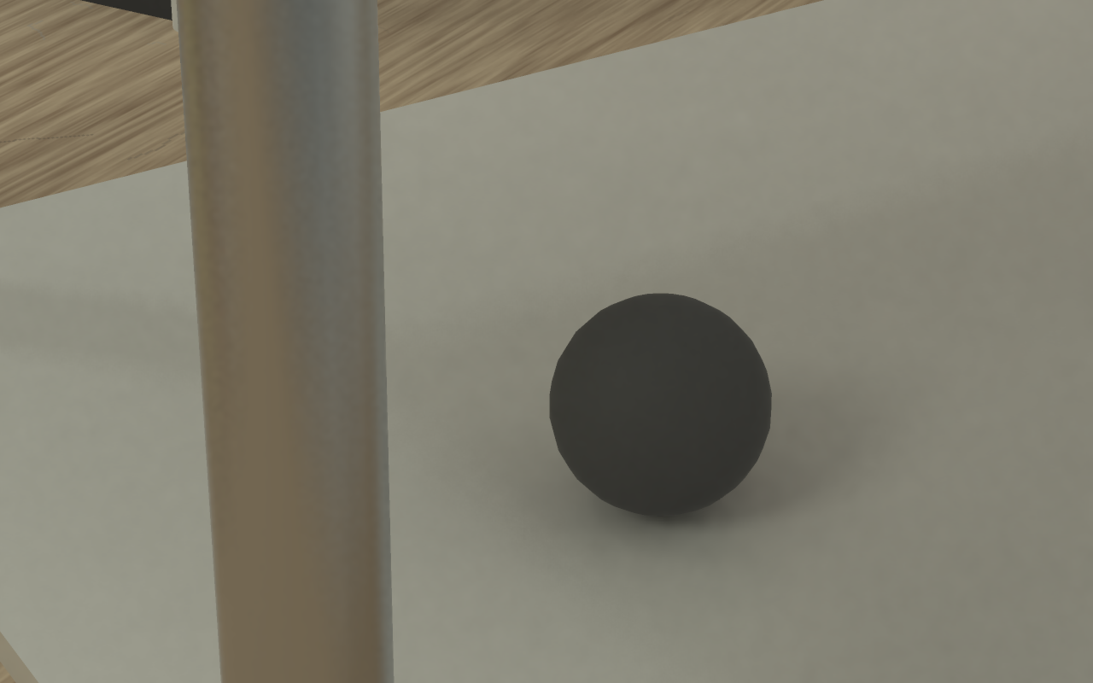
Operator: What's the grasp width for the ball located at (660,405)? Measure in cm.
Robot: 3.9cm
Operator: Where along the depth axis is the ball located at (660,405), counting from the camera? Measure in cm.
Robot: 45.1cm
